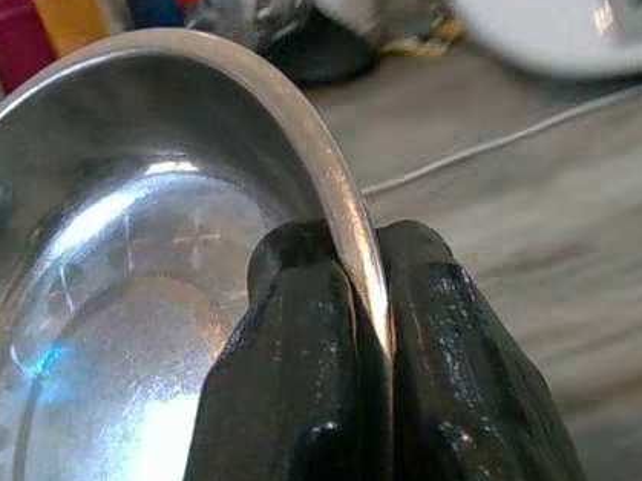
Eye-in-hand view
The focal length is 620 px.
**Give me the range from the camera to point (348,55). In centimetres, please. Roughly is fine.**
49 centimetres from the camera.

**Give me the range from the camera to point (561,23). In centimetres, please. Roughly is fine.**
32 centimetres from the camera.

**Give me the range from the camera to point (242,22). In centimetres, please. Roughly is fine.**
55 centimetres from the camera.

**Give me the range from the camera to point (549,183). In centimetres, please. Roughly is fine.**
28 centimetres from the camera.

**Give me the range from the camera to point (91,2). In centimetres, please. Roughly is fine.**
53 centimetres from the camera.

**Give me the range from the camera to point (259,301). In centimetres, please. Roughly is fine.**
8 centimetres from the camera.

